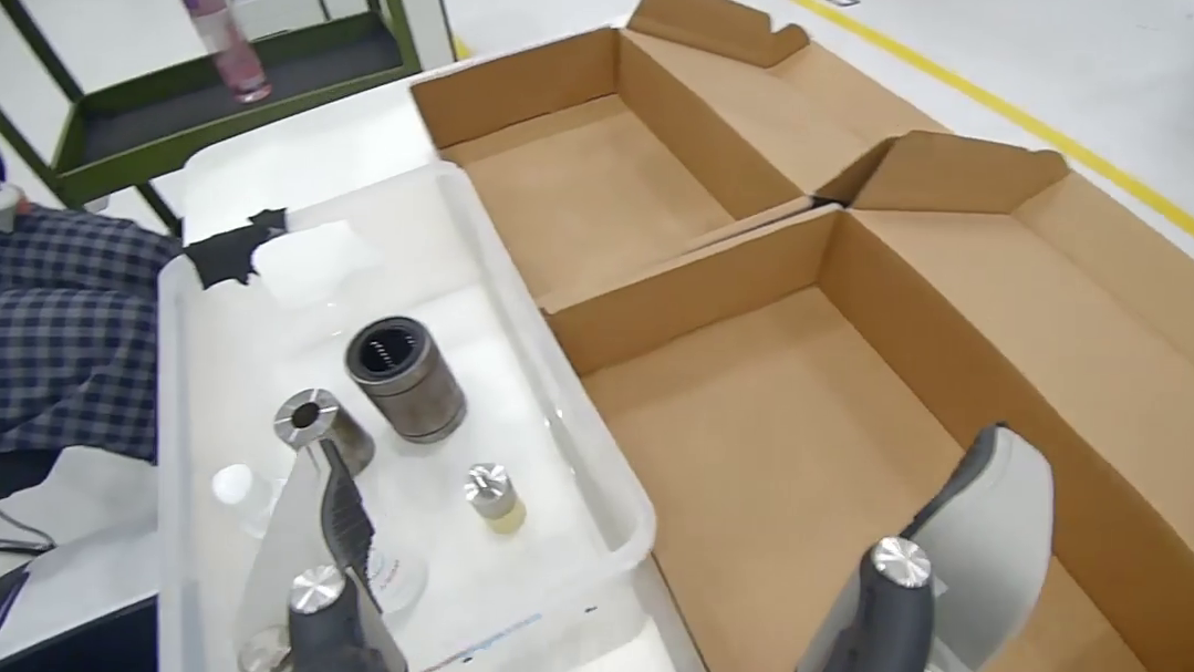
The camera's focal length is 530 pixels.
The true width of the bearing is 49 millimeters.
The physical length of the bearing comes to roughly 84 millimeters.
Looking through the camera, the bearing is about 300 millimeters away.
